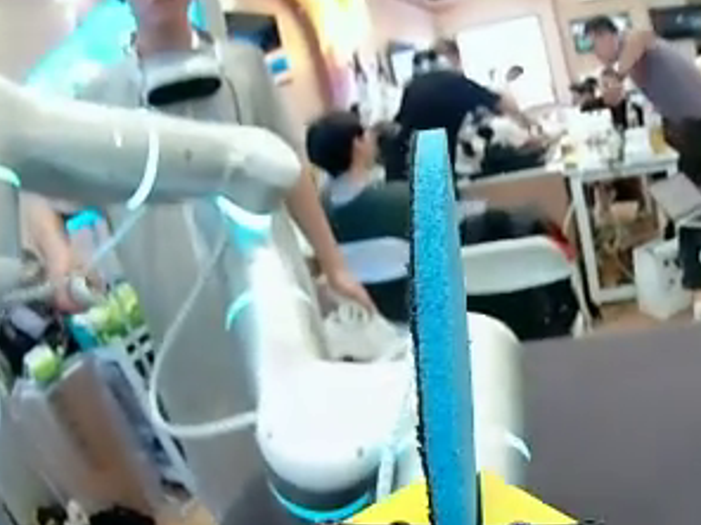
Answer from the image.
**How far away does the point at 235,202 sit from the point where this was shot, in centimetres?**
The camera is 61.2 cm from the point at 235,202.

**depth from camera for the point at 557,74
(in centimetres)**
Roughly 620.6 cm from the viewpoint.

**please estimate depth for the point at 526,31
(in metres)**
It's roughly 6.202 m from the lens.

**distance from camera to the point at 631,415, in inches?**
Roughly 19.6 in from the viewpoint.

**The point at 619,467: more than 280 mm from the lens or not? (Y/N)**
Y.

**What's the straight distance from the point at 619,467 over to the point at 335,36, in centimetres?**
It's about 503.4 cm.

